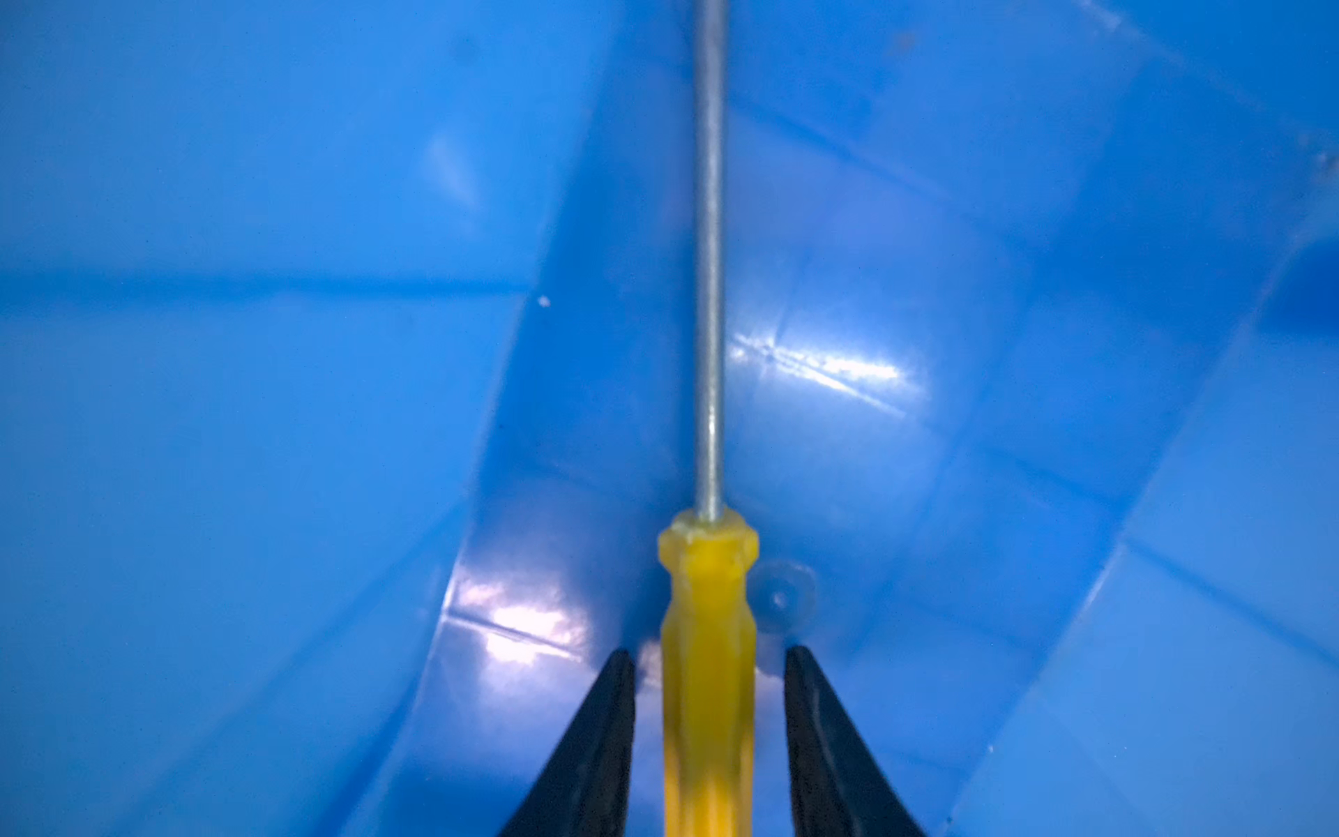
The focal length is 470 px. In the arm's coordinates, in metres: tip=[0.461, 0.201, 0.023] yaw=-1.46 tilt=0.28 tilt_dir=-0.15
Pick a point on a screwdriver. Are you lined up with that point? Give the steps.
Screwdriver: at (708, 652)
Going straight down, the gripper lands at: (704, 684)
Gap right in the picture ≈ -0.001 m
Gap up in the picture ≈ 0.016 m
Picture right, in the arm's axes = (cos(yaw), sin(yaw)) = (cos(-1.46), sin(-1.46)) = (0.111, -0.994)
Picture up, in the arm's axes = (-sin(yaw), cos(yaw)) = (0.994, 0.111)
Move = gap right · picture right + gap up · picture up = -0.001 · (0.111, -0.994) + 0.016 · (0.994, 0.111) = (0.016, 0.003) m
Target = tip + move = (0.461, 0.201) + (0.016, 0.003) = (0.477, 0.204) m
Length of the move = √(0.016² + 0.003²) = 0.016 m
Lined up (within 0.02 m)? 0.016 < 0.02, so yes
